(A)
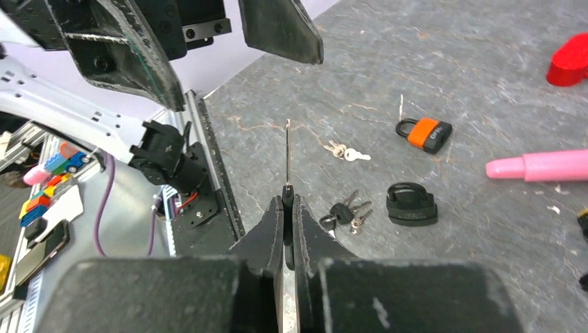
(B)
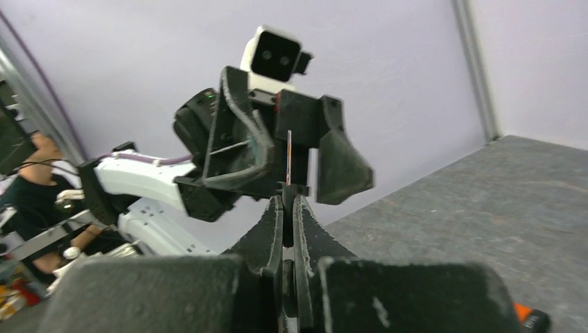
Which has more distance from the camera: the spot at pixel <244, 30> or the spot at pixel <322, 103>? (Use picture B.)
spot at pixel <244, 30>
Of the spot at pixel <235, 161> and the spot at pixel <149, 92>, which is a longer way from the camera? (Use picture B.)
spot at pixel <149, 92>
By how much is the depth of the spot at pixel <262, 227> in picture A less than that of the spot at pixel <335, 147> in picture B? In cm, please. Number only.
13.3
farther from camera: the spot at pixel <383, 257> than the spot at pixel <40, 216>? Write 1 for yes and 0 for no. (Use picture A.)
0
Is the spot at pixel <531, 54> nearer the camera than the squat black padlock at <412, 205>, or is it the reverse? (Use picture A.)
squat black padlock at <412, 205>
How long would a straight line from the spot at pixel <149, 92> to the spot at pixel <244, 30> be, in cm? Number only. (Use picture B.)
27.0
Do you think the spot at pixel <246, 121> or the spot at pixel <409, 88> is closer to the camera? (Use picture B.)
spot at pixel <246, 121>
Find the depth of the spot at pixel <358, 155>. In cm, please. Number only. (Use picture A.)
46.4
